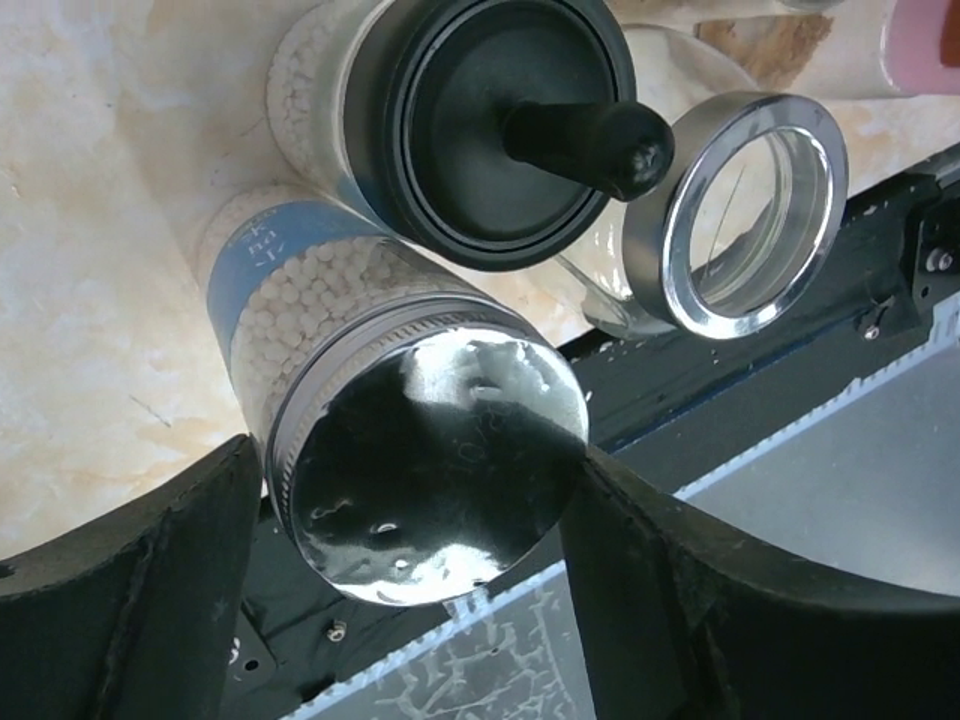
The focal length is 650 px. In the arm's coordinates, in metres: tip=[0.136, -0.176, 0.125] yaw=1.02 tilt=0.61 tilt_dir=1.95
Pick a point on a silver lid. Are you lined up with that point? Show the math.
Silver lid: at (428, 443)
Spot straight below the gripper: (405, 444)
Offset right in the picture ≈ -0.009 m, after correcting for the viewing angle (in raw pixels, the point is right of the landing spot)
Offset up in the picture ≈ 0.018 m
Picture right, in the arm's axes = (cos(yaw), sin(yaw)) = (cos(1.02), sin(1.02)) = (0.523, 0.852)
Picture up, in the arm's axes = (-sin(yaw), cos(yaw)) = (-0.852, 0.523)
Move = offset right × picture right + offset up × picture up = -0.009 × (0.523, 0.852) + 0.018 × (-0.852, 0.523) = (-0.020, 0.002) m
Target = tip + move = (0.136, -0.176) + (-0.020, 0.002) = (0.116, -0.174) m
Length of the move = √((-0.020)² + 0.002²) = 0.02010 m
Lined up (within 0.02 m)? 0.02010 ≥ 0.02, so no
